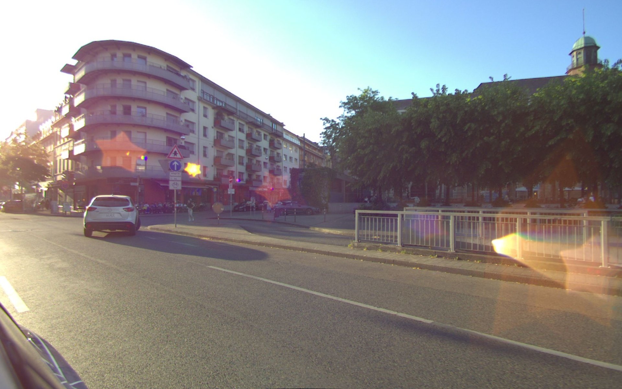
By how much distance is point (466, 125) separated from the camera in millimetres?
17248

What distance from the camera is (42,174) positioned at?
4390cm

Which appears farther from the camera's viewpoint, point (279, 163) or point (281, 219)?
point (279, 163)

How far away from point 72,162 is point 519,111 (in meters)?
50.2

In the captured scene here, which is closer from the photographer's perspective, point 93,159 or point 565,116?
point 565,116

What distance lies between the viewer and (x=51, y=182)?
53.3 metres

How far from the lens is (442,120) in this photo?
1960 cm

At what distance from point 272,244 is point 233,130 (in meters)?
43.7

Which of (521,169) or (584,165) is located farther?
(521,169)

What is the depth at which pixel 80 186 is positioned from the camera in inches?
1639

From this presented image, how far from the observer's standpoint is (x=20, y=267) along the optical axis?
7034mm

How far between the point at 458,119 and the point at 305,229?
9997 mm

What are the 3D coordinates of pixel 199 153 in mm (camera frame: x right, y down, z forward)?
(-14870, -5342, 45021)

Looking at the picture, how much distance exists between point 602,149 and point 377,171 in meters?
10.2

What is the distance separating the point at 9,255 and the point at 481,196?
65.7 m

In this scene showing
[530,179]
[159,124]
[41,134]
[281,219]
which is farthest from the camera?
[41,134]

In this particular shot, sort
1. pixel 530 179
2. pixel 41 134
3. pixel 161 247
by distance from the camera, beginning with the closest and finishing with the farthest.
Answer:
pixel 161 247
pixel 530 179
pixel 41 134

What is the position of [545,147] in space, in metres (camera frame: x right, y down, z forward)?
(11.88, -2.24, 16.06)

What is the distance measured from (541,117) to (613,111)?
2.57 m

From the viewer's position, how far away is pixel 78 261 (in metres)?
7.67

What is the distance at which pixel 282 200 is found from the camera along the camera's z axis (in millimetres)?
74280

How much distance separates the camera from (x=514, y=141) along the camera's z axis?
16740 millimetres

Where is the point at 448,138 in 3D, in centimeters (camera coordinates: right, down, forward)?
(752, -280, 1706)
